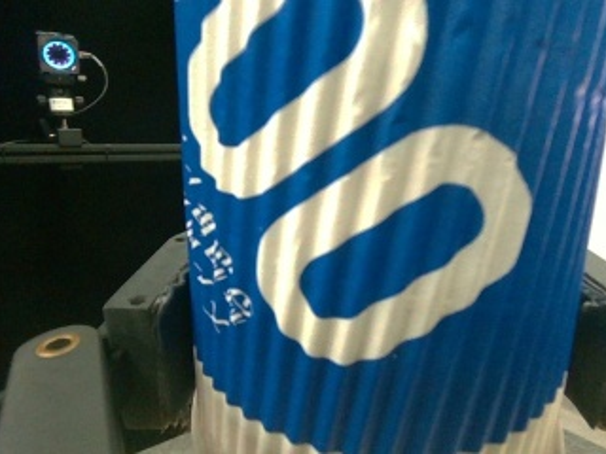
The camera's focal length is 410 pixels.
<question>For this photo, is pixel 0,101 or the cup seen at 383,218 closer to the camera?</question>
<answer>cup seen at 383,218</answer>
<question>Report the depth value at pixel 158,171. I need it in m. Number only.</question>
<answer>1.028</answer>
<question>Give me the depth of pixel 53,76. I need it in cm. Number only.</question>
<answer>87.9</answer>
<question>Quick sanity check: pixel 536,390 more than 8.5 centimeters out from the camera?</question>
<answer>No</answer>
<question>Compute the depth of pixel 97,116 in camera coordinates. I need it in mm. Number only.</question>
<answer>940</answer>
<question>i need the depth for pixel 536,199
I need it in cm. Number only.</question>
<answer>5.0</answer>
